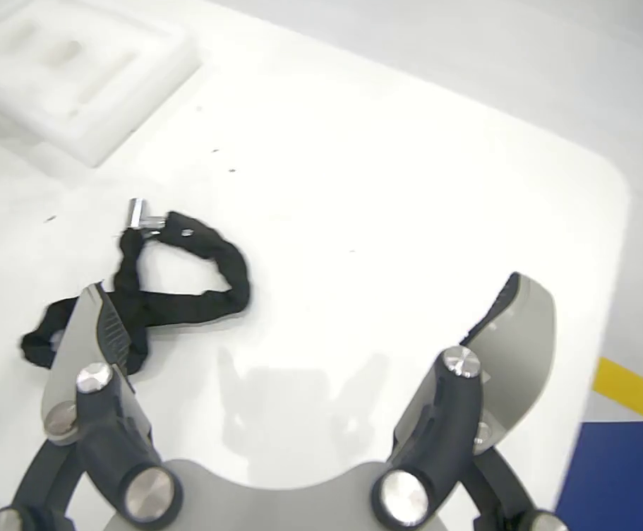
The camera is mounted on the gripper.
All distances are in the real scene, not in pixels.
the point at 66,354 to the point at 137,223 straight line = 25.6 centimetres
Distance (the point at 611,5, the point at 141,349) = 237.9 centimetres
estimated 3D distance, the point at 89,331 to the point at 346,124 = 36.5 centimetres
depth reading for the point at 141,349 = 26.6 centimetres
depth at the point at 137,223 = 31.0 centimetres
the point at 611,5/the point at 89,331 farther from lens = The point at 611,5
